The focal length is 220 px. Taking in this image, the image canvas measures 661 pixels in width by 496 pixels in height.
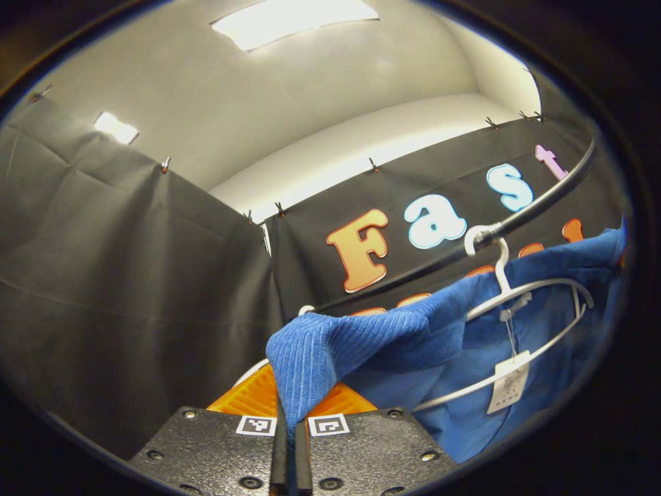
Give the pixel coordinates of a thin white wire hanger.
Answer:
(506, 278)

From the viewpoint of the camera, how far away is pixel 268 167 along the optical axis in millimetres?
1915

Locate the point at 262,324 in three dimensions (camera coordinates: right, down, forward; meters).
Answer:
(-0.250, 0.331, 0.764)

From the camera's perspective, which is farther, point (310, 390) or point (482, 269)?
point (482, 269)

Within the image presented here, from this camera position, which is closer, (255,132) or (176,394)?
(176,394)

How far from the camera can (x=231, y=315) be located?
2.110 ft

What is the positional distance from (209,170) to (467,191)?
216.0 centimetres

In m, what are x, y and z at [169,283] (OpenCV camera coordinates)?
(-0.433, 0.111, 0.476)

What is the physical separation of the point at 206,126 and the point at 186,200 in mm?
1271

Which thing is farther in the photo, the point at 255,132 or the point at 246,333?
the point at 255,132

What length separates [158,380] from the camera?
0.964 feet

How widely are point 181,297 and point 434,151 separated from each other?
3.893ft

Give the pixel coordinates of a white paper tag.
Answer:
(507, 392)

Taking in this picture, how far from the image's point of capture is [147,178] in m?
0.512

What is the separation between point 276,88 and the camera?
128.9 cm

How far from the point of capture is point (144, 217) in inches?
18.31

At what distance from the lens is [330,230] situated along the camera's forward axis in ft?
3.120

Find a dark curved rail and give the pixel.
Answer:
(536, 207)

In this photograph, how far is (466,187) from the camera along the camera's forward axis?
73.1cm

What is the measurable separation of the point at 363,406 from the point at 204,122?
2047 mm
